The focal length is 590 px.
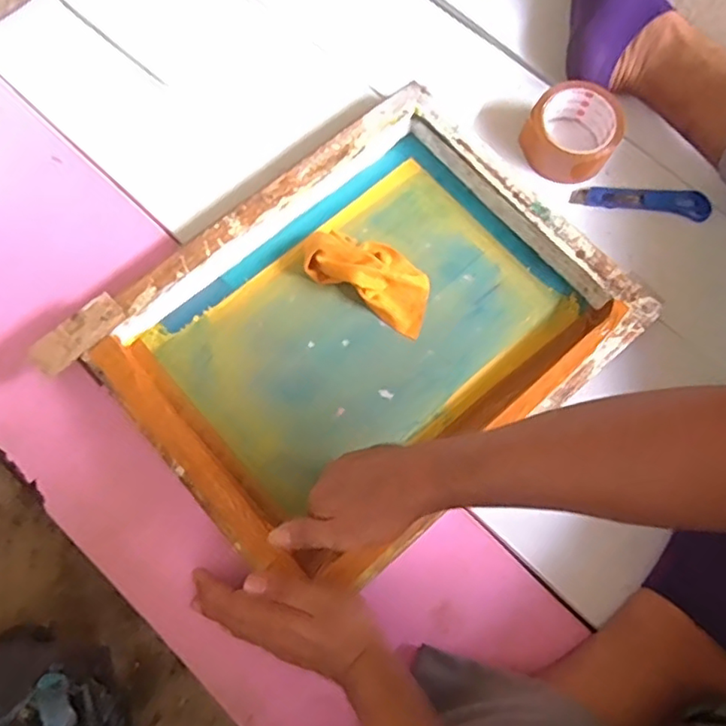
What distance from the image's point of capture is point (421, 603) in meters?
0.55

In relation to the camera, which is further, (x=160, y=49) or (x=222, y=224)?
(x=160, y=49)

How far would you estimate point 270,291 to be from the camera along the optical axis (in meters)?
0.62

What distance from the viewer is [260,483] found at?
56.3 centimetres

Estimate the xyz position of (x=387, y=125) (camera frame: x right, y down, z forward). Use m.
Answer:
(0.026, -0.252, 0.632)

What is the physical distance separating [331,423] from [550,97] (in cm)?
41.6

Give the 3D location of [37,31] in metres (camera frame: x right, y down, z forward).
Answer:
(-0.375, -0.382, 0.685)

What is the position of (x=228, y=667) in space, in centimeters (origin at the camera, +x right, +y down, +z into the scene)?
(-11.8, 26.7, 52.1)

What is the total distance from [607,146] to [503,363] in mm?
257

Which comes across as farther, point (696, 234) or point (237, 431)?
point (696, 234)

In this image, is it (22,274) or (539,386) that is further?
(22,274)

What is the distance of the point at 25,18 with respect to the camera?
69.1cm

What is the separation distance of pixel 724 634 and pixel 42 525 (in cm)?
61.5

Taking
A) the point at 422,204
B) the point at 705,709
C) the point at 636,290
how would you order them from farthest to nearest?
the point at 422,204 > the point at 636,290 > the point at 705,709

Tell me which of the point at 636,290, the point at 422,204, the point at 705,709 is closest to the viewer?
the point at 705,709

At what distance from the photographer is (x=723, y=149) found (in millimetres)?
619

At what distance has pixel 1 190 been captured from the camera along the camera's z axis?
644 mm

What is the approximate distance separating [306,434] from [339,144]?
0.996 feet

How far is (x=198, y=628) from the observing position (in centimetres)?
52.6

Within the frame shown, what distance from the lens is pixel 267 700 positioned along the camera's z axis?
0.52m

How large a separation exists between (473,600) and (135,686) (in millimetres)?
314

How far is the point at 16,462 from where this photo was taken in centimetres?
56.1

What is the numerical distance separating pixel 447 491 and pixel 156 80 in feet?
1.86
